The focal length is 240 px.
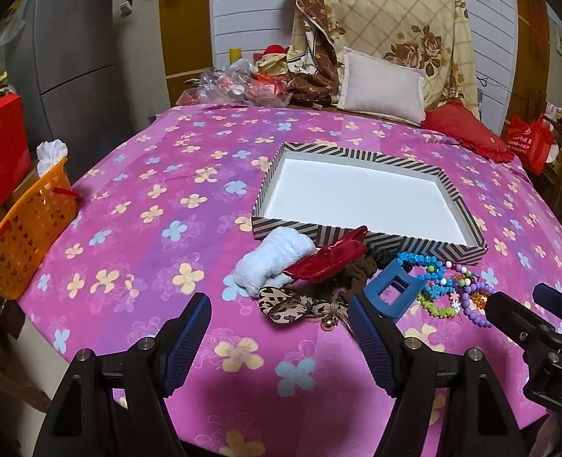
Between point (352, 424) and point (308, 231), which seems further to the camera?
point (308, 231)

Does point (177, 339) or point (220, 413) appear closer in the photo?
point (177, 339)

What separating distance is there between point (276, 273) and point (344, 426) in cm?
16.1

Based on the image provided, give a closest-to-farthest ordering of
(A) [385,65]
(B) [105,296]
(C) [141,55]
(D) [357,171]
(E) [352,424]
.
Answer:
(E) [352,424], (B) [105,296], (D) [357,171], (A) [385,65], (C) [141,55]

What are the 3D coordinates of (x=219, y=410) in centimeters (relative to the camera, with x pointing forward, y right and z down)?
(15.3, -5.3, 15.5)

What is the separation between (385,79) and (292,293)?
3.478 ft

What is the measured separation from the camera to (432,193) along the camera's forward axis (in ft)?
1.254

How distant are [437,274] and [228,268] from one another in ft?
0.831

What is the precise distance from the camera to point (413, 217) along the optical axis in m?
0.331

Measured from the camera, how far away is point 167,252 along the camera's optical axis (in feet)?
0.927

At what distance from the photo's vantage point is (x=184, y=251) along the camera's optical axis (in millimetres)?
285

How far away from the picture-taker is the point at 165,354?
6.7cm

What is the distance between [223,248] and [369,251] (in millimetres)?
178

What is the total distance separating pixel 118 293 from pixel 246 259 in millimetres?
174

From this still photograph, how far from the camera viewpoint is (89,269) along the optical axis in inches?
10.07

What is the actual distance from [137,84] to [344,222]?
1694 mm

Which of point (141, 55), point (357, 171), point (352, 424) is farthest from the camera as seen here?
point (141, 55)

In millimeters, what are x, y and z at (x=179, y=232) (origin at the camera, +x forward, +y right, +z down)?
(310, -143, 5)

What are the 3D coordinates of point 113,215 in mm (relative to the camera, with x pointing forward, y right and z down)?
(342, -298, -26)

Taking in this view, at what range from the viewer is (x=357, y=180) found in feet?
1.308

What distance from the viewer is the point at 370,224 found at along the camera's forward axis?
31.8cm

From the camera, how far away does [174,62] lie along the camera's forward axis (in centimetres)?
104.3

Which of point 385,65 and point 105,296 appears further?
point 385,65
